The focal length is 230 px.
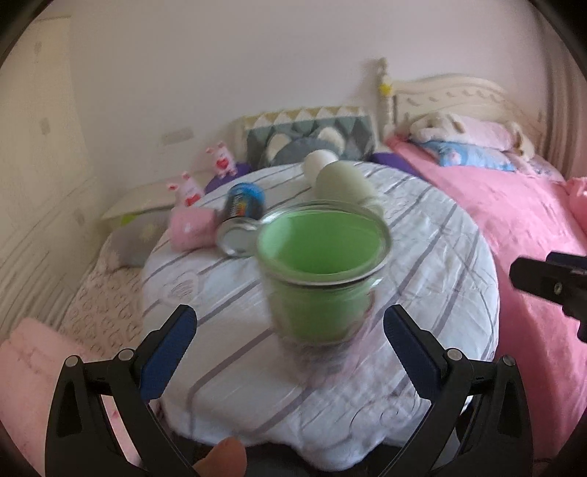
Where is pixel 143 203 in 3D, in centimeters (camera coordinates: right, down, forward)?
(-91.9, -24.3, 120.9)

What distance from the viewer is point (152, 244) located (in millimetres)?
956

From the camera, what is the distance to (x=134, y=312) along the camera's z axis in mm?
754

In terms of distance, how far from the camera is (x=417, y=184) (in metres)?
0.399

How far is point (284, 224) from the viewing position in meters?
0.123

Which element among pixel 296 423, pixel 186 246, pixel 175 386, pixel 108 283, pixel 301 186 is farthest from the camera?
pixel 108 283

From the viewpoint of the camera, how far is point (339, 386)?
152 mm

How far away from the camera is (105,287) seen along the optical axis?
88.0 cm

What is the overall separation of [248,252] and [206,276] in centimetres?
6.3

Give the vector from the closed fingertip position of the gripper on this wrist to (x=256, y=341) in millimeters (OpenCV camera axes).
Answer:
(-29, 58, 65)

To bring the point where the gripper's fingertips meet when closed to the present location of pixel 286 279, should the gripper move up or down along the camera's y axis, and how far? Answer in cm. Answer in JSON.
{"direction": "up", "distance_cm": 2.1}

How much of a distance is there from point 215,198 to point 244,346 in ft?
1.129

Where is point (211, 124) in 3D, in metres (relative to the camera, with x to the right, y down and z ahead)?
(-0.477, -0.721, 1.210)

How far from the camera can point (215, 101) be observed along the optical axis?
3.659ft

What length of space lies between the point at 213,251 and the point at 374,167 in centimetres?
39.3

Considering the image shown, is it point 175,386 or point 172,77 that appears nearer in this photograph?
point 175,386

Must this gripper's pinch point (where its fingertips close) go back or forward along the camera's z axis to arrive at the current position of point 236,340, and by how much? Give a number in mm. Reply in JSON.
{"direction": "forward", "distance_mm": 67}

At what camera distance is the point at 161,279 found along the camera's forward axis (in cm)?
27.6

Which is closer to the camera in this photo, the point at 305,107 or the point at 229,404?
the point at 229,404

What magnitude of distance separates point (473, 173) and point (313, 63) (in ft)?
3.263

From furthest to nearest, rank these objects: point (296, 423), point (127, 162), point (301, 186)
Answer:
point (127, 162), point (301, 186), point (296, 423)

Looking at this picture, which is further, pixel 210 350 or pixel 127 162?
pixel 127 162

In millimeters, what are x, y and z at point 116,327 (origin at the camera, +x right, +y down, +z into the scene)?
(-722, 359, 694)

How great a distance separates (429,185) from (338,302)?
1.432 ft

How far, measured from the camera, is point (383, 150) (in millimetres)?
1006

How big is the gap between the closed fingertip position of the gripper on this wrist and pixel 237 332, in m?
0.104

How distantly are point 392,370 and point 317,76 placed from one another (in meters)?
1.327
